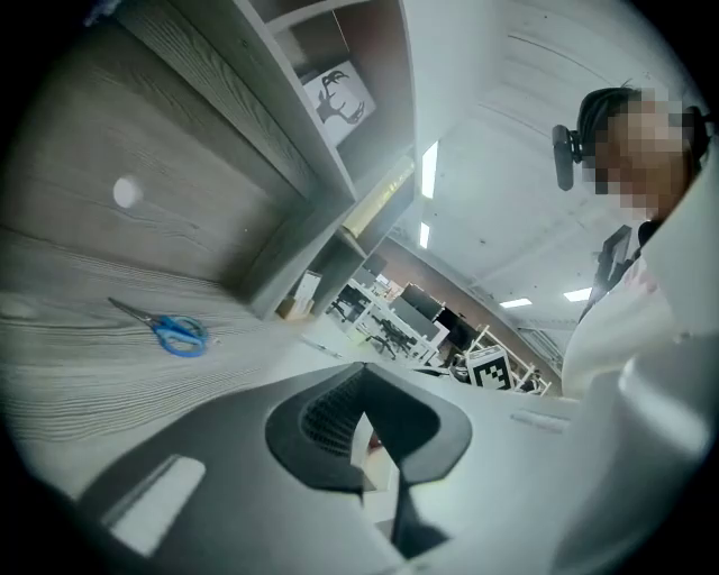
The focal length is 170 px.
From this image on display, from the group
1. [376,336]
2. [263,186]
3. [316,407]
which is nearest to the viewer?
[316,407]

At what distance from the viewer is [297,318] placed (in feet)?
1.548

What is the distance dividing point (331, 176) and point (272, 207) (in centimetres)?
14.9

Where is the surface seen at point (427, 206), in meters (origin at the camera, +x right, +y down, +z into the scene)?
(1.314, -1.532, 3.135)

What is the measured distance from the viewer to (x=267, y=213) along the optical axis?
1.084ft

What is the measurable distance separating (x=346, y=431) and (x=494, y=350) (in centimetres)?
25.2

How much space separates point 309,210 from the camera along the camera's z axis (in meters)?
0.359

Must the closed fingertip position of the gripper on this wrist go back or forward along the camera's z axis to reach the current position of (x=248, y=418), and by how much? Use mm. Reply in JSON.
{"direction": "back", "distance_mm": 64}

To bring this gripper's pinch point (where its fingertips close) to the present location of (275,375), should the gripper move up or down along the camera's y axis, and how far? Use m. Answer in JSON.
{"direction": "down", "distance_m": 0.105}

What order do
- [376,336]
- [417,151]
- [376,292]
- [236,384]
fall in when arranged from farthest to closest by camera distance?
[376,336] > [376,292] > [417,151] > [236,384]

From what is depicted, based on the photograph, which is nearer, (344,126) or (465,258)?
(344,126)

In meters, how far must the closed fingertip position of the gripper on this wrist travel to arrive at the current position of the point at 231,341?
0.262

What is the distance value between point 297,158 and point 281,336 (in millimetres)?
374

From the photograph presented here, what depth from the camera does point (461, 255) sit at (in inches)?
148.71

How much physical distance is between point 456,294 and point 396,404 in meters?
5.248

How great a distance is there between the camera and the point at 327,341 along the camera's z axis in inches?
19.06

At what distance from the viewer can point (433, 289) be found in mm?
4723

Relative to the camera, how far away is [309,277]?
45.7 cm

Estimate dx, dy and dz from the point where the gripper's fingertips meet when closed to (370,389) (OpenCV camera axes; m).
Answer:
(-0.003, 0.013, -0.016)

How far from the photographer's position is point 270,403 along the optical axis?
0.187 ft

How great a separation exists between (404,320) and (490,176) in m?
2.252

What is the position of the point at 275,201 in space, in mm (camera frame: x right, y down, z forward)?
(-188, -175, 325)

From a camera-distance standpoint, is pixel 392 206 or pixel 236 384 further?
pixel 392 206

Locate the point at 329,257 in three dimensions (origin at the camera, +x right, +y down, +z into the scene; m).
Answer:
(-0.119, -0.088, 0.609)

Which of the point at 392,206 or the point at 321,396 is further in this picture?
the point at 392,206

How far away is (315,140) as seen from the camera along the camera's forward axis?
7.76 inches

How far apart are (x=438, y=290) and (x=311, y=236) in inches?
194.35
